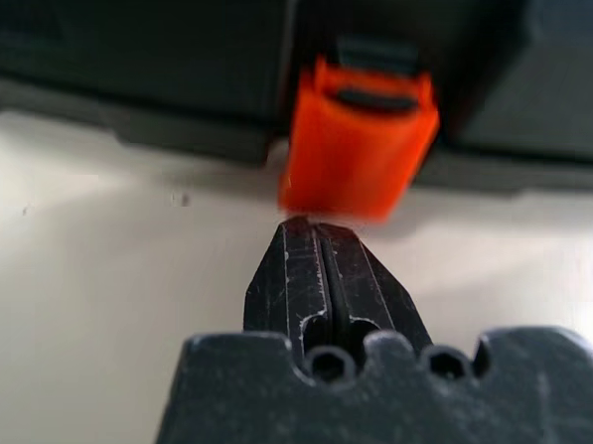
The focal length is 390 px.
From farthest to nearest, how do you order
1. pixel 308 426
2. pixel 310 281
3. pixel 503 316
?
pixel 503 316, pixel 310 281, pixel 308 426

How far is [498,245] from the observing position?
0.106 meters

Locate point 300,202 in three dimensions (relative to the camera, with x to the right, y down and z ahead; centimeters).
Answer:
(0.1, -0.5, 8.9)

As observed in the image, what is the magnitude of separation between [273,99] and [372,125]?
0.063ft

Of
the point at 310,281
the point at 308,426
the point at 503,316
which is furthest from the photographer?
the point at 503,316

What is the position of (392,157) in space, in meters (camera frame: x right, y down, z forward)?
(0.019, -0.013, 0.077)

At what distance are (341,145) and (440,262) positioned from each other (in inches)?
1.85

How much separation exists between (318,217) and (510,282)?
0.179ft

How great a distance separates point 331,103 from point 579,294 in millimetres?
89

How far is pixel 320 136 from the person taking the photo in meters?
0.073

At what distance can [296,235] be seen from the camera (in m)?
0.078

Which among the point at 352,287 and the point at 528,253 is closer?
the point at 352,287

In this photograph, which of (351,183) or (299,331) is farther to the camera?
(351,183)

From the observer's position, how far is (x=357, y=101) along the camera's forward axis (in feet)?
0.220

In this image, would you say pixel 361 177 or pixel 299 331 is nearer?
pixel 299 331

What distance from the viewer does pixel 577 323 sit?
0.103 m

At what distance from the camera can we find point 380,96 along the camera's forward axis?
68 millimetres

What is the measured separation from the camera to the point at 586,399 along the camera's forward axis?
0.046 m

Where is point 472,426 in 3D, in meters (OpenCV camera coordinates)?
(0.019, 0.022, 0.043)

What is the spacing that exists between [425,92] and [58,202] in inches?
3.70

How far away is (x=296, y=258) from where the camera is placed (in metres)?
0.072

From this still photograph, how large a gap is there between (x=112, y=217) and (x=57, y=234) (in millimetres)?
15

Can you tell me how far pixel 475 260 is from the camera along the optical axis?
0.104 meters
